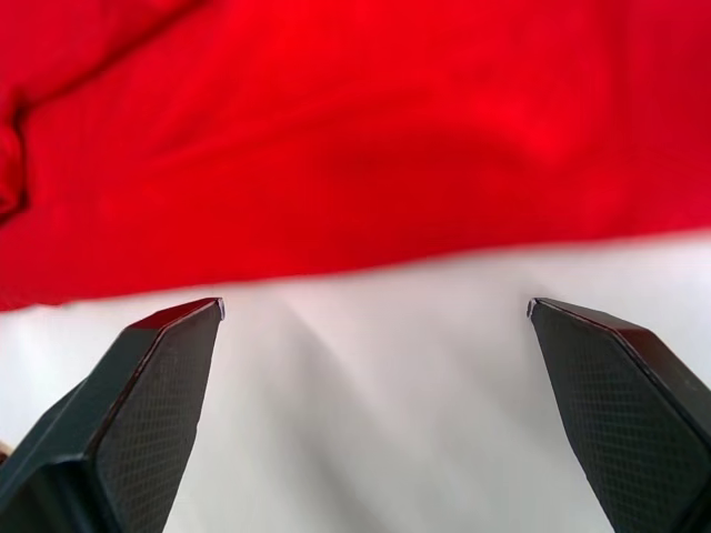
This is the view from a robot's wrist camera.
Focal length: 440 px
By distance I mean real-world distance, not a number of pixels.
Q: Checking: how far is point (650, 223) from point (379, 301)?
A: 6.8 cm
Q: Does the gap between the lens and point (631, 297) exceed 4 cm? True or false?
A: true
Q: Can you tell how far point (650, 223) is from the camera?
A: 9.3 cm
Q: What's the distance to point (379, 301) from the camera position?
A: 12.5 cm
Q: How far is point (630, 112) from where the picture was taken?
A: 9.3 cm
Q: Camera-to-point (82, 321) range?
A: 20.9 cm
